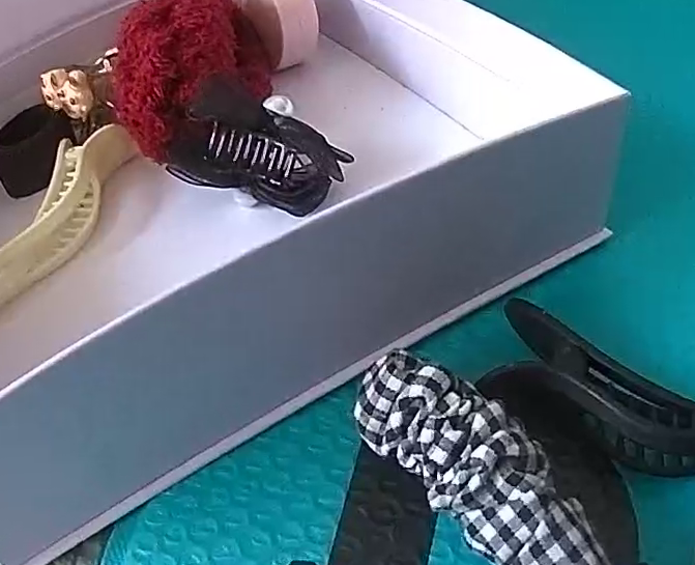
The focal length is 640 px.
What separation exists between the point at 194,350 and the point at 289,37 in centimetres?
19.6

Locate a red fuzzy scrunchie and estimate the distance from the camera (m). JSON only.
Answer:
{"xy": [175, 55], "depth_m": 0.234}

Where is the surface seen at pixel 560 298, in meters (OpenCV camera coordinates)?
(0.069, 0.004, 0.201)

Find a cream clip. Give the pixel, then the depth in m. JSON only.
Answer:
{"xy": [35, 247], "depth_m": 0.229}

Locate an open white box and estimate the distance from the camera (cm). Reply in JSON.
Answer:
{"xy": [295, 312], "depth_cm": 16.0}

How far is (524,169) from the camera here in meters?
0.172

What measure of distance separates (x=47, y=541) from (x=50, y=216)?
12.3cm

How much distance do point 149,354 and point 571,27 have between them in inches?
12.21

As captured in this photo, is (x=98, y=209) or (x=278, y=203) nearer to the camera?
(x=278, y=203)

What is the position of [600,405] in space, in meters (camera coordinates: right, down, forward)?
(0.064, 0.031, 0.152)

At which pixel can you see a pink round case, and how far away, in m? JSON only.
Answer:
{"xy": [285, 18], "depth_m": 0.287}

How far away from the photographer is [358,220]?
0.153 meters

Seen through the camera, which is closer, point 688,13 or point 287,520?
point 287,520

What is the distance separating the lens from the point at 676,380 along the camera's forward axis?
17.6 cm

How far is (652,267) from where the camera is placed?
8.20 inches

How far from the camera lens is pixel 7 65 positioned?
0.898 ft

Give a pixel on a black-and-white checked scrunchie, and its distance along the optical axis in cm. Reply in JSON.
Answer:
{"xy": [497, 504], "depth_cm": 13.4}

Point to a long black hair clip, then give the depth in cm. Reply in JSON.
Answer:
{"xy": [646, 406], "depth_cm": 15.2}

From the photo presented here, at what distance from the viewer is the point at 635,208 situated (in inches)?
9.02

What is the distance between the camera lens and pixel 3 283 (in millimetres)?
223

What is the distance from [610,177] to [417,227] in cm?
7.5

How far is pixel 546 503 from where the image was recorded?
0.427ft

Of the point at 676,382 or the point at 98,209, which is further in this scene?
the point at 98,209
